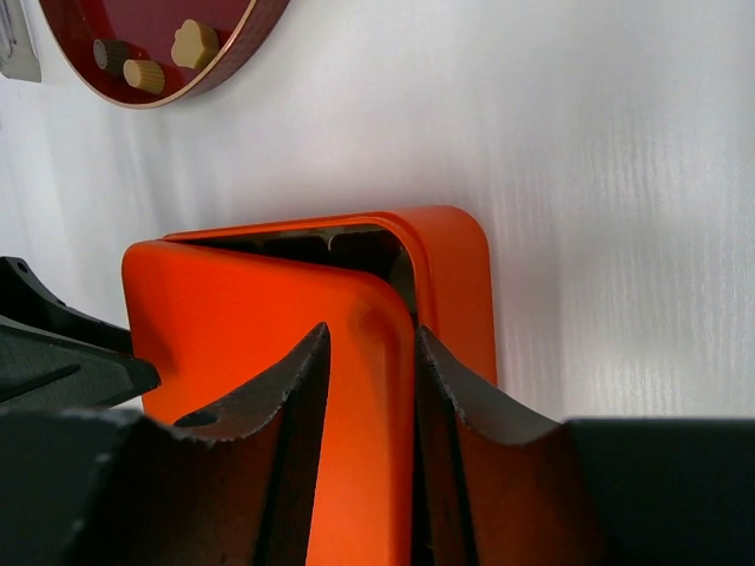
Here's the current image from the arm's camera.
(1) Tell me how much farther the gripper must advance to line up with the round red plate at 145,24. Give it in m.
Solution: 0.253 m
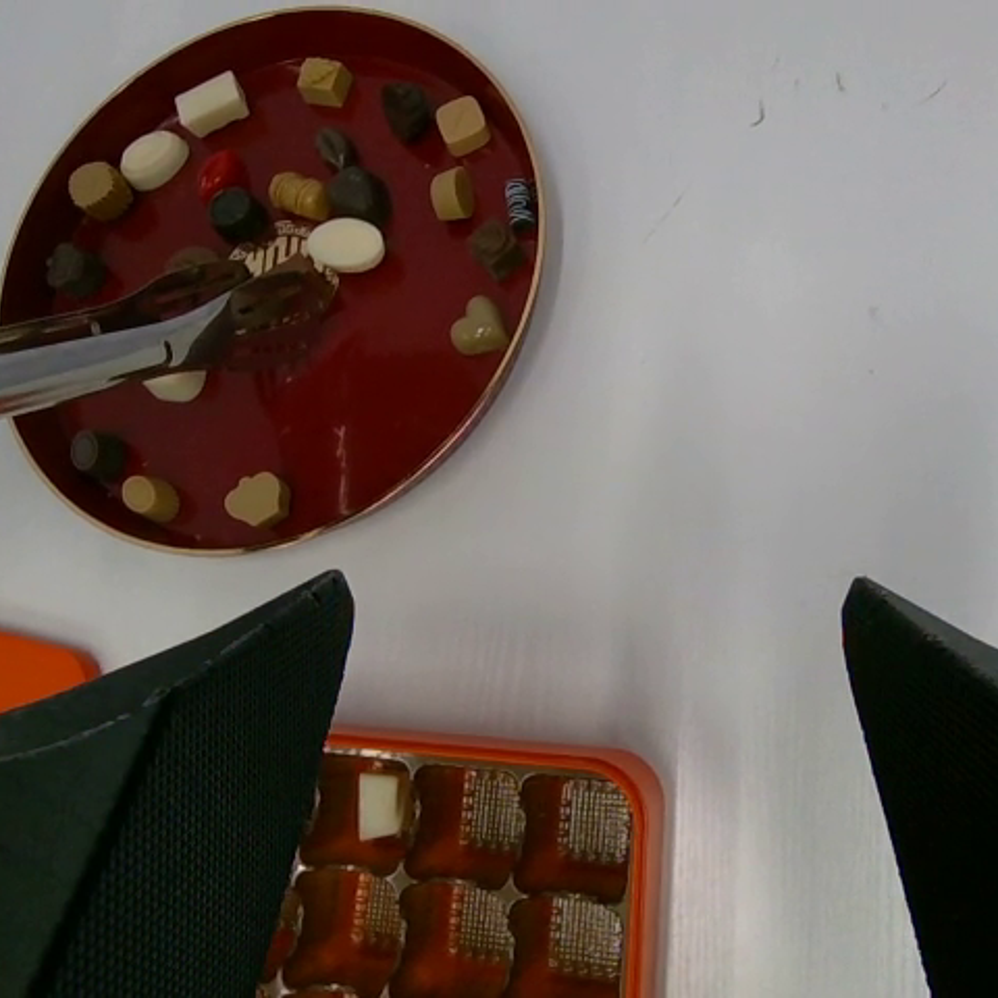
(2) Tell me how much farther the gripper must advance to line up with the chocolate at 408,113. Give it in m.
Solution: 0.343 m
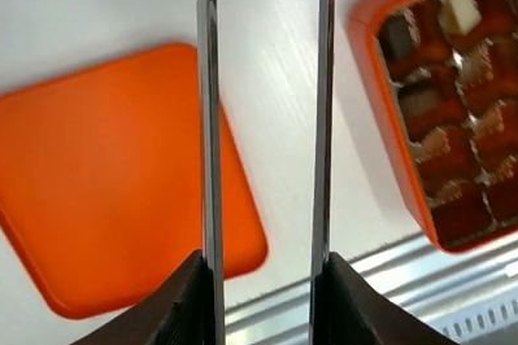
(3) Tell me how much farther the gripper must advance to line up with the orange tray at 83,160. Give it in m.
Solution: 0.178 m
